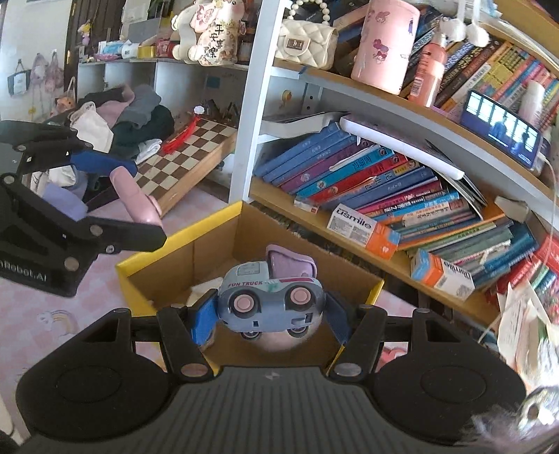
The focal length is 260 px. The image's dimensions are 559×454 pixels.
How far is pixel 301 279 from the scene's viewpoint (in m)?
0.13

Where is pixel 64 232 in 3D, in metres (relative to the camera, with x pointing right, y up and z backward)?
(-0.095, 0.000, -0.092)

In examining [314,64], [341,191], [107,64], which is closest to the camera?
[314,64]

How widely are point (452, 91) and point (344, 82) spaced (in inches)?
7.93

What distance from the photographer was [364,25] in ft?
0.97

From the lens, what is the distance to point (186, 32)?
0.38 meters

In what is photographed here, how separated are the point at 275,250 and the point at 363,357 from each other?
9.1 centimetres

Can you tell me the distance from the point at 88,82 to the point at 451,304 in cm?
167.0

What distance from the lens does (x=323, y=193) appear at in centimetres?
54.9

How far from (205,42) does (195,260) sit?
1.376ft

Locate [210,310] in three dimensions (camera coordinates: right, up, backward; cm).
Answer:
(-2.8, -3.6, -11.4)

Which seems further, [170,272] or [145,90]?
[145,90]

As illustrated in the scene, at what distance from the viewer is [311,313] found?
12.0 cm

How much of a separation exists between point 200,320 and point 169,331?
28mm

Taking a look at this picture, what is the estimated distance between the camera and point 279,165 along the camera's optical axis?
584 mm

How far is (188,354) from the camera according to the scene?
0.204ft

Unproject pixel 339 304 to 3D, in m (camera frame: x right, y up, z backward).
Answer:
(0.030, -0.031, -0.107)

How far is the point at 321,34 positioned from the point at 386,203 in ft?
1.12

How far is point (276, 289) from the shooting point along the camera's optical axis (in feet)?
0.40

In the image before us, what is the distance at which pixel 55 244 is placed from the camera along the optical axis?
84 mm

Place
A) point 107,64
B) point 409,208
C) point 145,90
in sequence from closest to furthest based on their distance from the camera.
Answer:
point 409,208 < point 145,90 < point 107,64

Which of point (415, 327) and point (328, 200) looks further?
point (328, 200)

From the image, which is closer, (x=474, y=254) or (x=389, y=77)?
(x=389, y=77)
